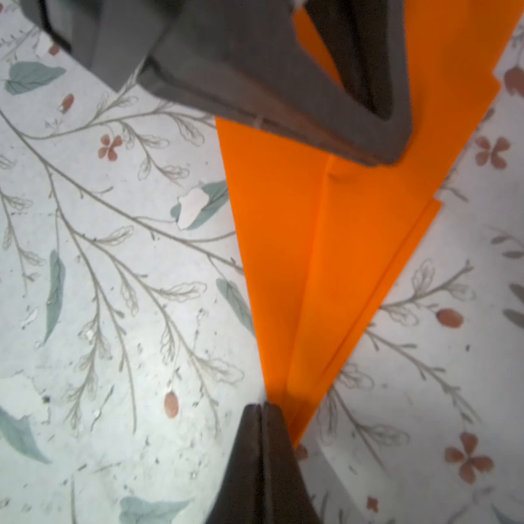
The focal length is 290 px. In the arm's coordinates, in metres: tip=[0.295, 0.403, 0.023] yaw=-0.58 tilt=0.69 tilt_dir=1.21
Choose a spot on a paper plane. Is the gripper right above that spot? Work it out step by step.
Paper plane: at (346, 236)
Where the gripper would land: (263, 417)
Gap right in the picture ≈ 0.030 m
Gap up in the picture ≈ 0.057 m
Picture right, in the arm's axes = (cos(yaw), sin(yaw)) = (cos(-0.58), sin(-0.58)) = (0.836, -0.548)
Picture up, in the arm's axes = (-sin(yaw), cos(yaw)) = (0.548, 0.836)
Move = gap right × picture right + gap up × picture up = 0.030 × (0.836, -0.548) + 0.057 × (0.548, 0.836) = (0.056, 0.031) m
Goal = tip + move = (0.295, 0.403) + (0.056, 0.031) = (0.351, 0.434) m
Distance to move = √(0.056² + 0.031²) = 0.064 m
Lined up (within 0.02 m)? 0.064 ≥ 0.02, so no
